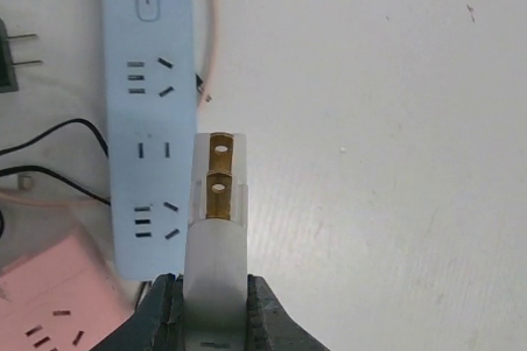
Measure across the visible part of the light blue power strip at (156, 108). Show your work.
True size: about 4.4 cm
Opposite edges: (106, 110), (196, 107)
Apparent size = sqrt((196 - 106)^2 + (110 - 107)^2) = 90 px
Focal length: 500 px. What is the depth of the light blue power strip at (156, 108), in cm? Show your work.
Distance = focal length * true size / apparent size = 500 * 4.4 / 90 = 24.4 cm
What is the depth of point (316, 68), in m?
0.304
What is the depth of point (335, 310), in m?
0.333
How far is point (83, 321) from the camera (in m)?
0.248
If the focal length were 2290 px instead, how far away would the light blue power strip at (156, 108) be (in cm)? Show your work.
Distance = focal length * true size / apparent size = 2290 * 4.4 / 90 = 112.0 cm
